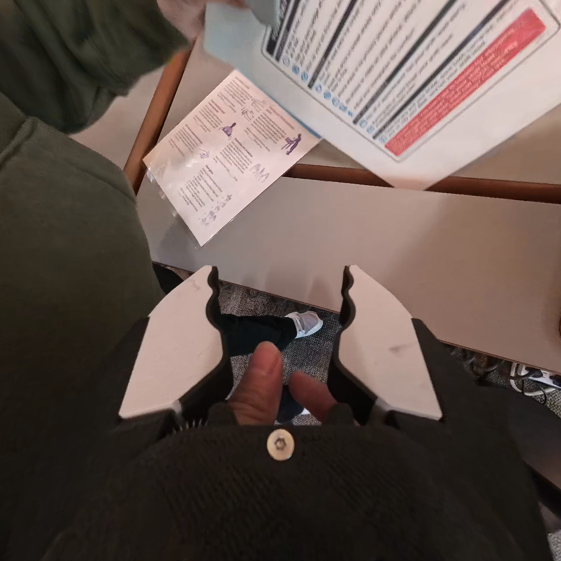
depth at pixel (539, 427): 65.7 cm
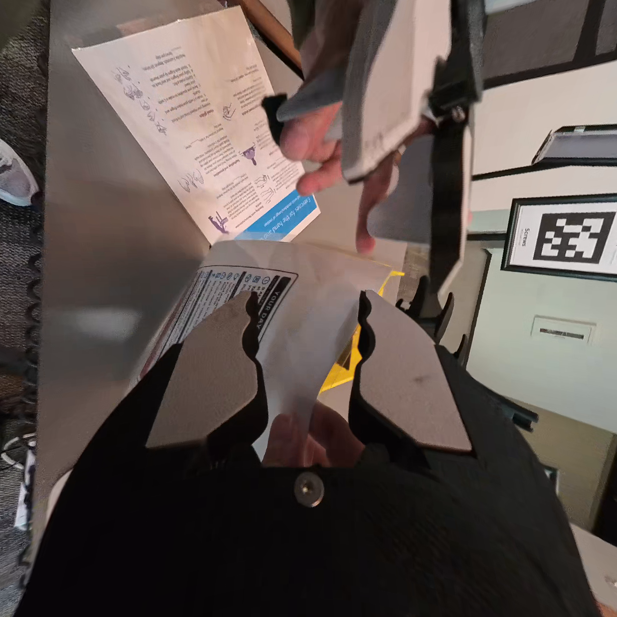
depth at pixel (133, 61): 26.1 cm
